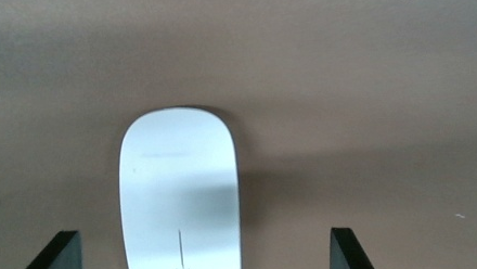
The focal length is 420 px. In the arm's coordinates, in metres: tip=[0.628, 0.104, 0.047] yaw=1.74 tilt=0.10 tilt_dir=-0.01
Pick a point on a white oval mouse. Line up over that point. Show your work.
White oval mouse: pixel (179, 171)
Where the gripper would land: (215, 182)
Offset right in the image ~ -0.018 m
Offset up in the image ~ 0.005 m
Image right, in the arm's axes = (cos(yaw), sin(yaw)) = (cos(1.74), sin(1.74)) = (-0.168, 0.986)
Image up, in the arm's axes = (-sin(yaw), cos(yaw)) = (-0.986, -0.168)
Move = offset right * image right + offset up * image up = -0.018 * (-0.168, 0.986) + 0.005 * (-0.986, -0.168) = (-0.002, -0.019) m
New position = tip + move = (0.628, 0.104) + (-0.002, -0.019) = (0.626, 0.085) m
Distance to move = sqrt((-0.002)**2 + (-0.019)**2) = 0.019 m
Lined up before moving (within 0.02 m)? 0.019 < 0.02, so yes
